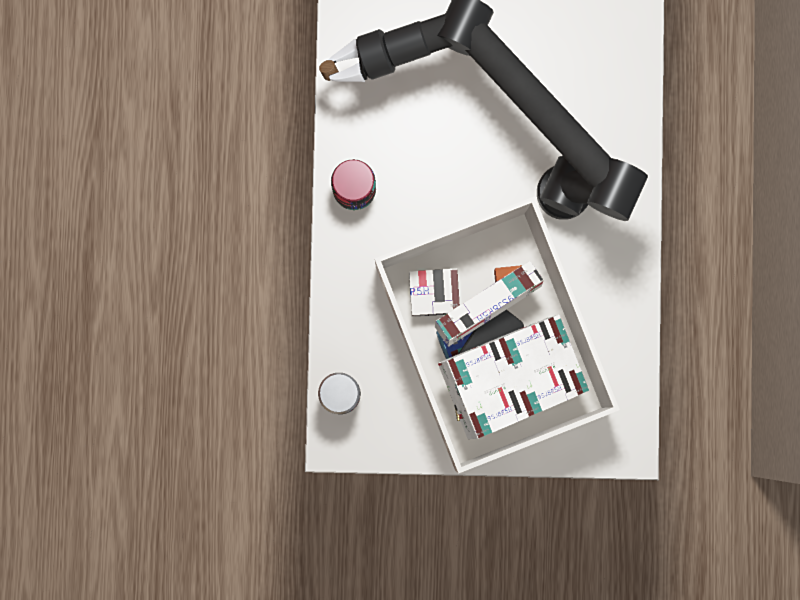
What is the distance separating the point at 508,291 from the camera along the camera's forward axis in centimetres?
293.2

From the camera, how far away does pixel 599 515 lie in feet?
12.320

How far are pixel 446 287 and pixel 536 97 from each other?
400 mm

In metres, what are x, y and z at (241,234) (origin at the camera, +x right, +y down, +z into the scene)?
(-0.362, -0.150, 3.797)

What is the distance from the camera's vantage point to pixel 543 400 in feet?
9.592

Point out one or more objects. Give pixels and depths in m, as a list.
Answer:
- box (433, 292): 3.008 m

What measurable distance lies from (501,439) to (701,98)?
3.874 feet

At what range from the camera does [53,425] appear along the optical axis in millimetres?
3764

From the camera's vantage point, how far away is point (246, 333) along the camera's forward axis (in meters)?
3.781

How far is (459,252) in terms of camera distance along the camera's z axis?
3062mm

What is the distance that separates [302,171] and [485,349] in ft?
3.445

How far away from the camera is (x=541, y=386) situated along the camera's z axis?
115.17 inches

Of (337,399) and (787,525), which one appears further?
(787,525)

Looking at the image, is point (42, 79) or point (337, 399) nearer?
point (337, 399)

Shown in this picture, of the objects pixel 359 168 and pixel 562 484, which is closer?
pixel 359 168

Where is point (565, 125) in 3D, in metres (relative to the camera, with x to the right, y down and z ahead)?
(0.280, -0.295, 2.808)

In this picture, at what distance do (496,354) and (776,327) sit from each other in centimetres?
90.0

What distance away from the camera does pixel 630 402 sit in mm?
3047
